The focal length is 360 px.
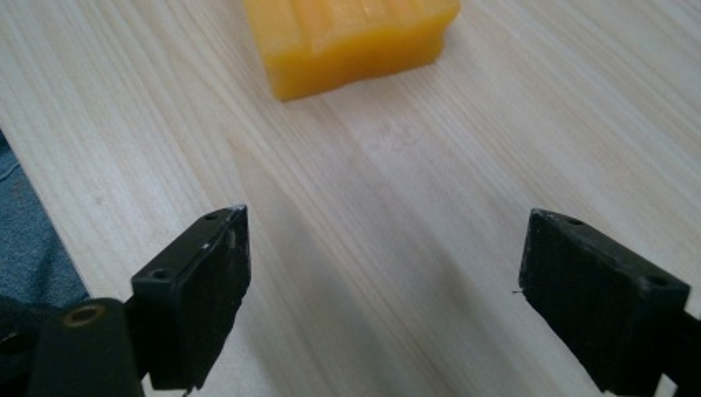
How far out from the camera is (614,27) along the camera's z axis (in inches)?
6.30

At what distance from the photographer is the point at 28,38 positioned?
14.8cm

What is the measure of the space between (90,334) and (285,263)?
0.075m

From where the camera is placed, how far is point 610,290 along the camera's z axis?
66 millimetres

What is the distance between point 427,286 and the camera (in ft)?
0.418

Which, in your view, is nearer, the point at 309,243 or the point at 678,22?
the point at 309,243

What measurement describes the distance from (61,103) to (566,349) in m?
0.210

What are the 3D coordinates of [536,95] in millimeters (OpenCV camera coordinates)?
(78, -43, 150)

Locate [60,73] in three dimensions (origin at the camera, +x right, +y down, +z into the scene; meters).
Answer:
(-0.117, -0.050, 0.144)

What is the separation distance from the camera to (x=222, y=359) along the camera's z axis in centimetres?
11.9

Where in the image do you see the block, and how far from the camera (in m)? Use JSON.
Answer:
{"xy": [346, 37], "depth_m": 0.120}

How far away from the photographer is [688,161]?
0.145 meters

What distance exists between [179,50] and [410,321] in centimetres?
14.1

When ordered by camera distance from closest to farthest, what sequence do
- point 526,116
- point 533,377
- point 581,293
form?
1. point 581,293
2. point 533,377
3. point 526,116

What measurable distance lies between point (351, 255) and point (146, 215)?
7.6 centimetres

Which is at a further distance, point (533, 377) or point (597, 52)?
point (597, 52)

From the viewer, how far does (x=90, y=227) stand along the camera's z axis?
5.05 inches

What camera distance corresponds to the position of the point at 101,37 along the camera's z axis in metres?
0.150
